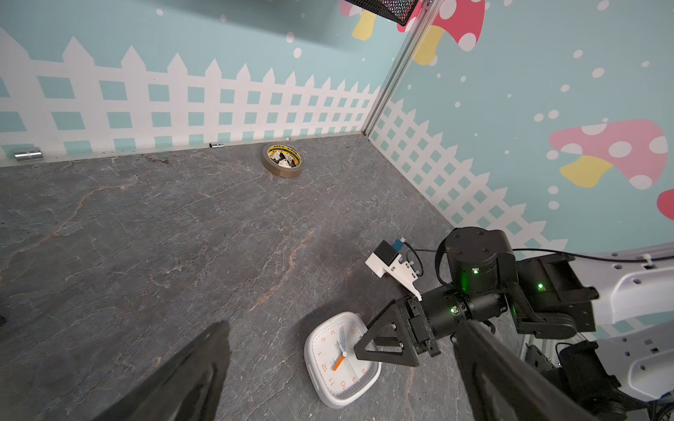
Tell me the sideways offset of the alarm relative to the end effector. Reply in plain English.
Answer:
About 0.004 metres to the right.
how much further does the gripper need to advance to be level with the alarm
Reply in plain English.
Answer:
About 0.119 metres.
